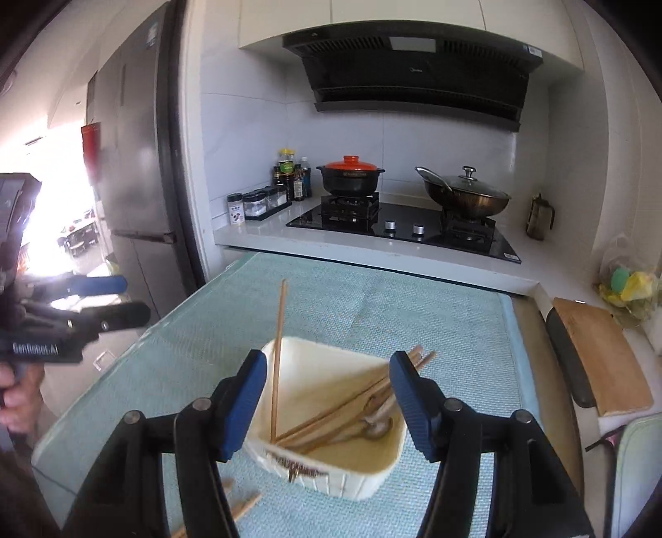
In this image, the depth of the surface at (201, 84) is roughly 22 inches.
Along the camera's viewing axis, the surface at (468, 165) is 35 inches out.
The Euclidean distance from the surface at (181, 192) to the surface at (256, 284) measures 17 inches.
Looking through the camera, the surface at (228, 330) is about 19 inches away.
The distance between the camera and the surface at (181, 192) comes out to 28 inches.
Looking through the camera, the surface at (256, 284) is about 25 inches away.
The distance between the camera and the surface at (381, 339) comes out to 18 inches.
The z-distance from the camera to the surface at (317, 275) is 26 inches.
